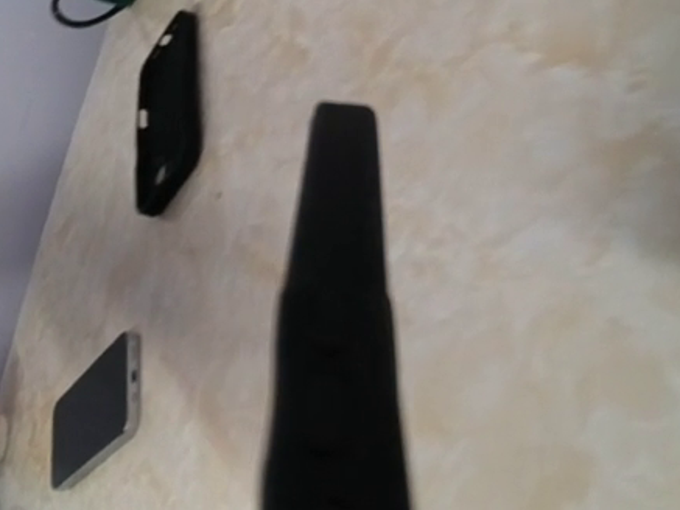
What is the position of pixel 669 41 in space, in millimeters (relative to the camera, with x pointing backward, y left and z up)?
(-215, -96, 61)

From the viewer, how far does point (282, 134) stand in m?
0.402

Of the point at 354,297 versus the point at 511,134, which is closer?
the point at 354,297

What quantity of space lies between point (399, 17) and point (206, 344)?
19.8 cm

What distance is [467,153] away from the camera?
279 mm

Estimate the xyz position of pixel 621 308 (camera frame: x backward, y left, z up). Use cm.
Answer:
(-21.1, -7.7, -1.5)

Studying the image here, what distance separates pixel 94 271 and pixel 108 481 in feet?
0.625

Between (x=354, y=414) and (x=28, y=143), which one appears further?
(x=28, y=143)

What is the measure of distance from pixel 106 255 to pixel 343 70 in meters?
0.310

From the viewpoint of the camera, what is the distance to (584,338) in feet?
0.719

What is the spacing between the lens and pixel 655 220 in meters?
0.208

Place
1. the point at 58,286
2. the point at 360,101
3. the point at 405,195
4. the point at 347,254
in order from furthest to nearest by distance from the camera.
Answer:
the point at 58,286
the point at 360,101
the point at 405,195
the point at 347,254

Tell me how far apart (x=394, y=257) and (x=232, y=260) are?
0.451 feet

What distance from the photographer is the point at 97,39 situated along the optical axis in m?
0.840

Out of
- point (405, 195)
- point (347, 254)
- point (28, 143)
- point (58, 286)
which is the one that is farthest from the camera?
point (28, 143)

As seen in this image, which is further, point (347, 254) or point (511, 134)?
point (511, 134)

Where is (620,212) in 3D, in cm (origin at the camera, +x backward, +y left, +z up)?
(-21.8, -8.0, 1.2)

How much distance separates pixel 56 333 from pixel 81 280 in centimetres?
6.5

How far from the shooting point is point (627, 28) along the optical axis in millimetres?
229

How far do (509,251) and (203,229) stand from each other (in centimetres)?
24.5

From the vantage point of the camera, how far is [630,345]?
206mm

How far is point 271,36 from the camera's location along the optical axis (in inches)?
17.44

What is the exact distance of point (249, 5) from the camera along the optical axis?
0.482 meters
